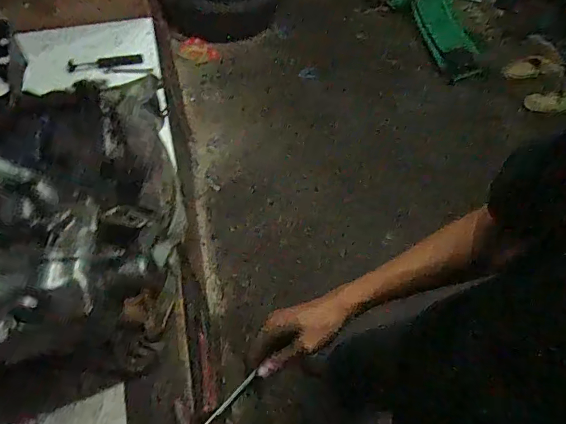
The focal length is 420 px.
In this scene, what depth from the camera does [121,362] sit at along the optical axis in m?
0.66

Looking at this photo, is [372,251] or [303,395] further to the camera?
[372,251]

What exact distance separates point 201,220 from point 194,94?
1.761 ft

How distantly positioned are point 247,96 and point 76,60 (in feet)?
2.82

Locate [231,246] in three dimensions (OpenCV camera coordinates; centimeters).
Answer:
(-18.5, 12.2, 151.6)

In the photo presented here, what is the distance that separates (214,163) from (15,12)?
774mm

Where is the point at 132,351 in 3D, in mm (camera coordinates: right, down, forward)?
(-238, 221, 675)

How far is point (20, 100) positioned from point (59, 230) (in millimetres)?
361

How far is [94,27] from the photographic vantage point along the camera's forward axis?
101.4 cm

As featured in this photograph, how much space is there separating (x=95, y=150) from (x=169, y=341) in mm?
363

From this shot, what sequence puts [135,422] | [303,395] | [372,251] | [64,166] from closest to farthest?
[303,395] < [135,422] < [64,166] < [372,251]

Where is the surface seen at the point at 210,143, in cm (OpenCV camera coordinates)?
(-28.1, -26.5, 163.7)

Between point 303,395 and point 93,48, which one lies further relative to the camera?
point 93,48

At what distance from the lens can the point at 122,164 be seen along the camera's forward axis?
78.3cm

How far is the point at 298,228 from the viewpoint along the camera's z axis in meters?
1.55

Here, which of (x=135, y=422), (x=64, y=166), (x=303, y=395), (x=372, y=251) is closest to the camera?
(x=303, y=395)

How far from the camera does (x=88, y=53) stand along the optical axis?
0.99m

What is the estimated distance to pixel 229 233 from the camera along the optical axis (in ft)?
5.05

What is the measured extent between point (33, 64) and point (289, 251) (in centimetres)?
95.6

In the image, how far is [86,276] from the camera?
1.586 feet

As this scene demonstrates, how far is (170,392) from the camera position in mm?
687

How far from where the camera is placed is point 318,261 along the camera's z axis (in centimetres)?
150.8

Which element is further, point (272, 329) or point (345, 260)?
point (345, 260)
